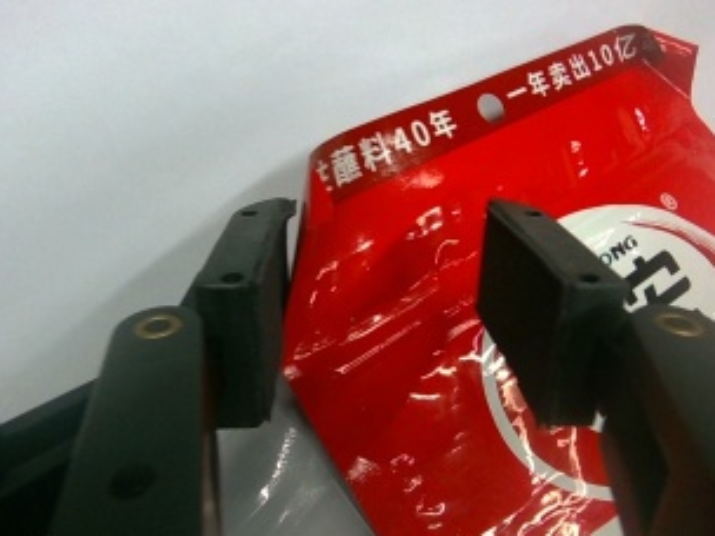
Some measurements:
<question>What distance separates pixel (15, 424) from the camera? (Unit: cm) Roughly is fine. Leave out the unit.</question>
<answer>6</answer>
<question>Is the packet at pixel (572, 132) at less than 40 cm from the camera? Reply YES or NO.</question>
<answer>YES</answer>
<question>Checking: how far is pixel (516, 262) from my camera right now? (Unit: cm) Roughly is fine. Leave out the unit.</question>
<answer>9</answer>
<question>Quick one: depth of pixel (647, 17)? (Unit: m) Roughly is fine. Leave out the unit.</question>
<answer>0.17</answer>
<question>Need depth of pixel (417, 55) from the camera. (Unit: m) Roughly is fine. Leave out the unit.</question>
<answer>0.14</answer>
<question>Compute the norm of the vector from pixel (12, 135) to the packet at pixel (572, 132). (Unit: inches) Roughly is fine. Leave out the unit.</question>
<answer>5</answer>
